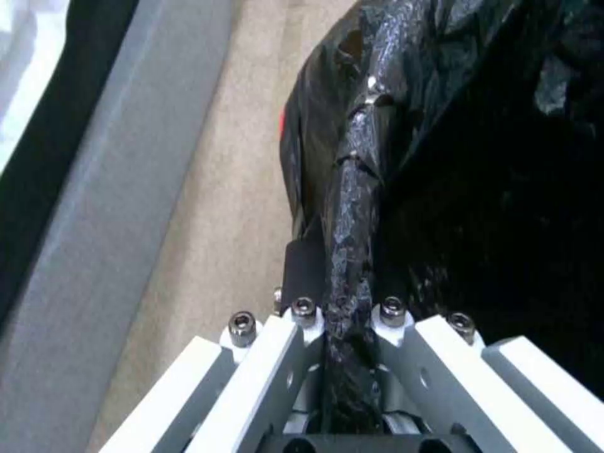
Camera-to-surface at column 272, row 284 range, in cm? 45.8 cm
Is the surface at column 94, row 259 less than 30 cm away from where the picture was taken? Write 1 for yes and 0 for no. 0
please estimate depth for the surface at column 233, row 302
(in cm) 46.1 cm
What's the distance from my viewpoint to the surface at column 201, row 299, in cm? 47.5 cm
